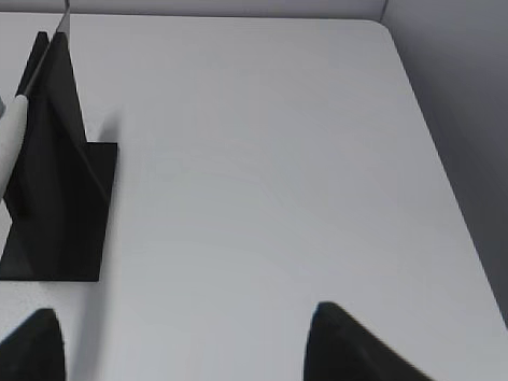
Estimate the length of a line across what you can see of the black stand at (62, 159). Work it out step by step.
Actual span ≈ 16.8 cm
Edges: (47, 280), (74, 76)
Span in the image = √((74 − 47)² + (280 − 76)²) = 206 px
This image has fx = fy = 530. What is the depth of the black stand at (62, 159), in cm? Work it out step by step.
Depth = focal length × actual span ÷ span in the image = 530 × 16.8 ÷ 206 = 43.2 cm
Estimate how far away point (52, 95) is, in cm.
36.8
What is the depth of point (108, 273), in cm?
41.3
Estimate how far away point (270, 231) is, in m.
0.439
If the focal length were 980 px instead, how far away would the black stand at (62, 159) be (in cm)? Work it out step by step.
Depth = focal length × actual span ÷ span in the image = 980 × 16.8 ÷ 206 = 79.9 cm
